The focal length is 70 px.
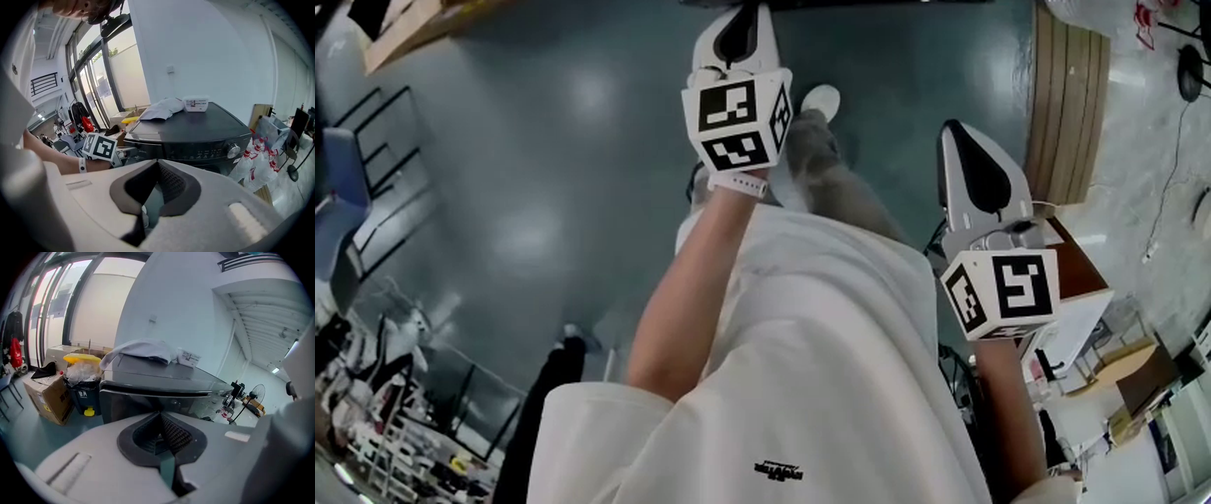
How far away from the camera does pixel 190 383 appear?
151 mm

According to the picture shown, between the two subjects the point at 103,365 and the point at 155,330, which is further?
the point at 155,330

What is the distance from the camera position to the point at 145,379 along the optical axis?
0.408 feet

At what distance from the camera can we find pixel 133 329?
0.736 metres

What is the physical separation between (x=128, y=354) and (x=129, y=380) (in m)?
0.181

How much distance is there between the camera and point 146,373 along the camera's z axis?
0.469ft

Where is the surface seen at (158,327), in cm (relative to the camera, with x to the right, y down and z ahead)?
(1.1, -59.4, 81.1)

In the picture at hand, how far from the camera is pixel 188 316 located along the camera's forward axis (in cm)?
83.3

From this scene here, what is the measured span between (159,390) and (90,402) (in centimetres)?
89.4

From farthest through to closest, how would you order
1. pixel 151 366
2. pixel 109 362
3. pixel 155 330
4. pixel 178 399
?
pixel 155 330 → pixel 109 362 → pixel 151 366 → pixel 178 399

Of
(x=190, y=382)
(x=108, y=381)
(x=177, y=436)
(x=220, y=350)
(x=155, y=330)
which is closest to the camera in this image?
(x=177, y=436)

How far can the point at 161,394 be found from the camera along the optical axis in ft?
0.378

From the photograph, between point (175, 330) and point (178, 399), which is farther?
point (175, 330)

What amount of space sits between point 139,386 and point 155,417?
0.161 ft

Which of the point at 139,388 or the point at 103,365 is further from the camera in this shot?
the point at 103,365

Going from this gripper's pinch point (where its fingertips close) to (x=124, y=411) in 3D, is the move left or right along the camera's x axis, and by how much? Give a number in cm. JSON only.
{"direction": "left", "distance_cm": 6.0}

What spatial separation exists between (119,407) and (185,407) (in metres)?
0.114

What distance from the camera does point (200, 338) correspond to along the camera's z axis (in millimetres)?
1041

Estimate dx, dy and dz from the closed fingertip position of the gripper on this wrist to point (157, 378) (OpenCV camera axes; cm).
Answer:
(-0.9, -5.0, 2.6)

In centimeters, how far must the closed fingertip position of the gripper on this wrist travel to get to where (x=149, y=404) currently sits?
2.4

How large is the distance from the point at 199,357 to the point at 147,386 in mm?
443

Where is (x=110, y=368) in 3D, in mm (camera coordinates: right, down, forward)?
(-86, -15, 122)

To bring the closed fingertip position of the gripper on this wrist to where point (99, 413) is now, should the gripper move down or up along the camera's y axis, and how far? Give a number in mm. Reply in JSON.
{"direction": "down", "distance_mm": 399}

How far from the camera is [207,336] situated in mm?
1076

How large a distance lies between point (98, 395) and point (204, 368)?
69.29 inches

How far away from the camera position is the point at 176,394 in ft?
0.399

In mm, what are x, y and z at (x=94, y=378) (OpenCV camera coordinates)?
(-564, 17, 545)
